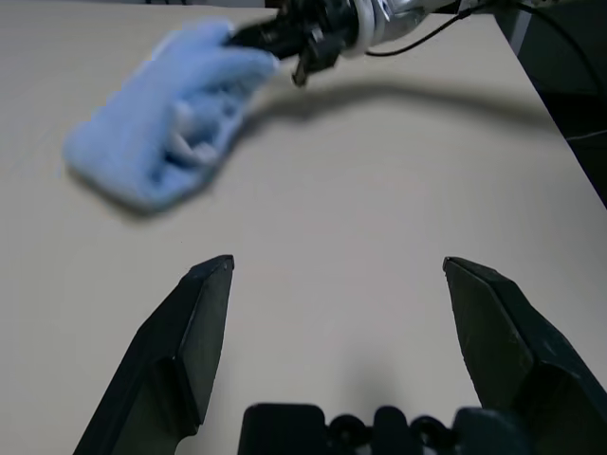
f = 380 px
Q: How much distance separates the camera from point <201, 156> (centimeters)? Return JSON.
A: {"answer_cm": 28.3}
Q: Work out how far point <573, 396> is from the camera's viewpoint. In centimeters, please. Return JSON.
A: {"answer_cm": 6.8}
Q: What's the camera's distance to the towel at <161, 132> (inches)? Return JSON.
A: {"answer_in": 10.3}
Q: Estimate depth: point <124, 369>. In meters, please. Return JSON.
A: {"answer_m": 0.071}
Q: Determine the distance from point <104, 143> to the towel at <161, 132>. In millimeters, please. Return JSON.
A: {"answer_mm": 47}
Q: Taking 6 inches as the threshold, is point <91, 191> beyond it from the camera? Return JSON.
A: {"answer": true}
